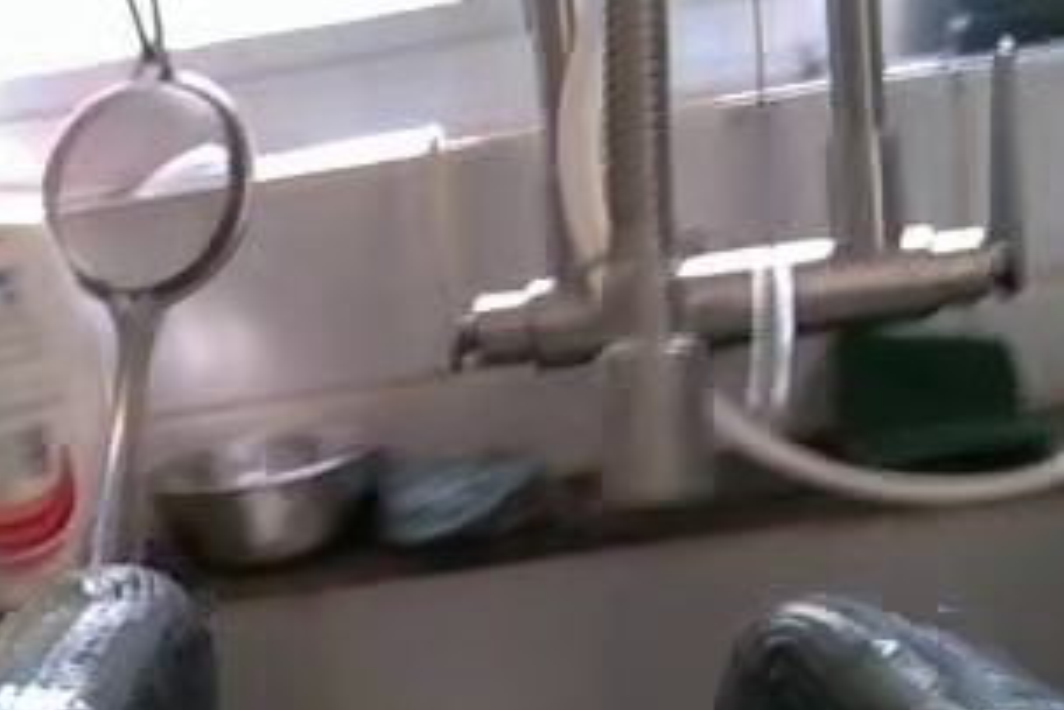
Q: Range to the smaller steel bowl (centimetres)?
A: 47.1
Q: For a two-finger grasp, how wide is the smaller steel bowl (centimetres)?
A: 7.1
